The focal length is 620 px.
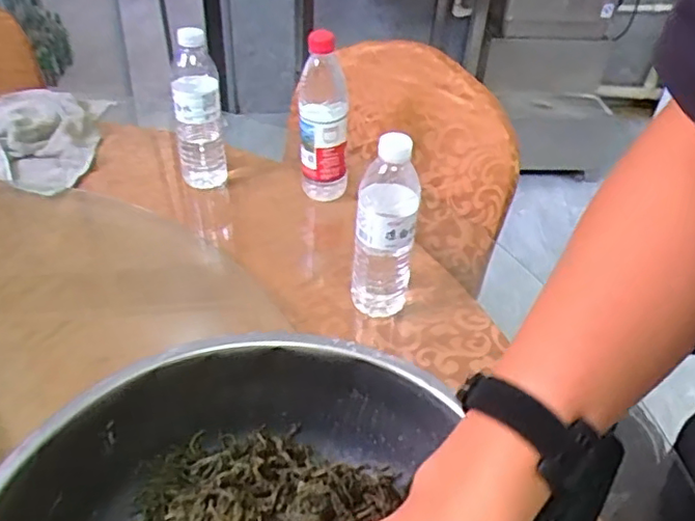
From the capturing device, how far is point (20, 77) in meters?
1.19

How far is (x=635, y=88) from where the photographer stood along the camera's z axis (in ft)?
8.39

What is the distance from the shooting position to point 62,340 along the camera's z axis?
2.182 feet

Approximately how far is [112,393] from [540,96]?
220.1 cm

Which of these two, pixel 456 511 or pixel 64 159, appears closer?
pixel 456 511

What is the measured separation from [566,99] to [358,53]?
66.27 inches

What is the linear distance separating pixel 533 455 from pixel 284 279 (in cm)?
50.1

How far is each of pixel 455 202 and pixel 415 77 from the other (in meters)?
0.19

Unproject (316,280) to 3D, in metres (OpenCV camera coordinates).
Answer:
(-0.037, 0.025, 0.755)

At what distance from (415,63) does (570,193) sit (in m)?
1.51

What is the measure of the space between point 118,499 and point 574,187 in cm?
209.5

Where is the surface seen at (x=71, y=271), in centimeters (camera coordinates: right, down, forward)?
(-32.7, 1.3, 73.1)

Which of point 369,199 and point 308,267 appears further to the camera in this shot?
point 308,267

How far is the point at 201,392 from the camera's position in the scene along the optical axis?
0.48m

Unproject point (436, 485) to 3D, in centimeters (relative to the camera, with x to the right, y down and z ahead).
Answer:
(4.4, 11.1, 30.5)

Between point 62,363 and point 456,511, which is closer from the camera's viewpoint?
point 456,511

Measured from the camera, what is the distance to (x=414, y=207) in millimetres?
621

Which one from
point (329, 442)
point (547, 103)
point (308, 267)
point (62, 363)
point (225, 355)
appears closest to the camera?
point (225, 355)

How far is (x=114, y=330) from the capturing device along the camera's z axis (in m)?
0.66

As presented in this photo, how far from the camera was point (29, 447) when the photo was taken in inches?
15.46

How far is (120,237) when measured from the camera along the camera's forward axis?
77.0cm

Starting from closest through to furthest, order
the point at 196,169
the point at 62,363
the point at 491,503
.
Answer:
the point at 491,503 < the point at 62,363 < the point at 196,169

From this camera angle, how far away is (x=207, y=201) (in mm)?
904
